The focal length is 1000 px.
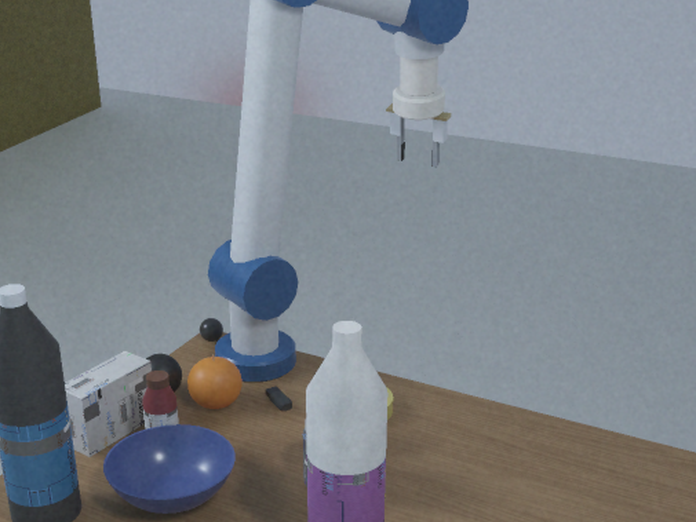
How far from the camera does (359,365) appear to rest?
3.416 feet

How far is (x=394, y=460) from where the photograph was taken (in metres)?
1.357

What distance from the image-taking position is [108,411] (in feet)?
4.482

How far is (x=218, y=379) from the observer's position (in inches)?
56.56

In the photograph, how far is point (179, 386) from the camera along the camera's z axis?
153.6 cm

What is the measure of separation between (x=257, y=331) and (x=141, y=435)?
28.7cm

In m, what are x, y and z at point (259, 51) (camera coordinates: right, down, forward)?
(-0.123, -0.289, 1.403)

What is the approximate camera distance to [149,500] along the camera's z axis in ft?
3.896

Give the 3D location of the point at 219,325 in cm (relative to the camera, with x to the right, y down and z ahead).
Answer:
(-21.3, 10.8, 165.9)

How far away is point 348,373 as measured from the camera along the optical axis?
1037 millimetres

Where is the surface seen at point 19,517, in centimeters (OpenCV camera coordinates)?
(-40.3, 31.5, 120.3)

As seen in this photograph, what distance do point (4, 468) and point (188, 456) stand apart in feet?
0.810

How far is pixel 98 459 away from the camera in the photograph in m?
1.353

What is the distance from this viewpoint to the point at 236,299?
59.19 inches
